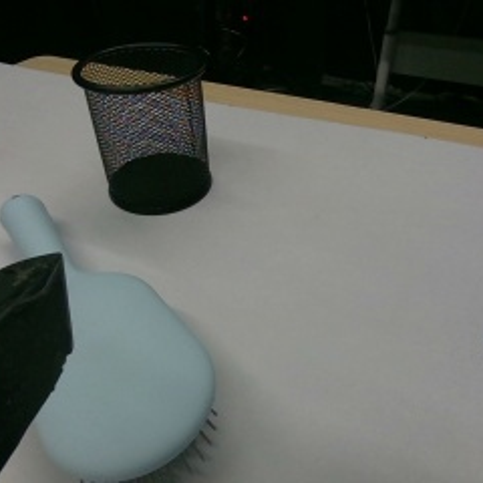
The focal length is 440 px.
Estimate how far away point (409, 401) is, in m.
0.211
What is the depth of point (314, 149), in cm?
39.7
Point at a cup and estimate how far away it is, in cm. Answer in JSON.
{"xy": [121, 87], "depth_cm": 26.4}
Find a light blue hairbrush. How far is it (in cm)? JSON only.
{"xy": [121, 419], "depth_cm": 17.4}
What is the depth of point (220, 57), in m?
1.876
